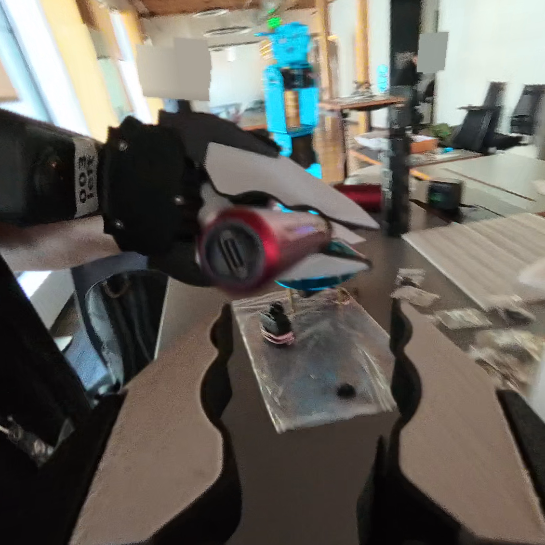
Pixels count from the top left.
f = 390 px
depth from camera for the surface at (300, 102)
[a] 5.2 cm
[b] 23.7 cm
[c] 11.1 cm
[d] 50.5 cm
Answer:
[d] 50.5 cm
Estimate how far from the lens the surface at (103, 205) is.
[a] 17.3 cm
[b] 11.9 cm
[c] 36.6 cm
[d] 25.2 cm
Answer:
[d] 25.2 cm
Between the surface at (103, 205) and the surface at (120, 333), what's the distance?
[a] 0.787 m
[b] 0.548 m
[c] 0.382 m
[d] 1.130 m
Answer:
[d] 1.130 m
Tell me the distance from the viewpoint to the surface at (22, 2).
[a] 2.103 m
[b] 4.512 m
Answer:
[b] 4.512 m
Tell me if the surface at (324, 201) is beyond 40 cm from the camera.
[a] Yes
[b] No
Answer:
[b] No
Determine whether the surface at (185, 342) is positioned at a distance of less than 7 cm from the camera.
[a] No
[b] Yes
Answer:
[a] No
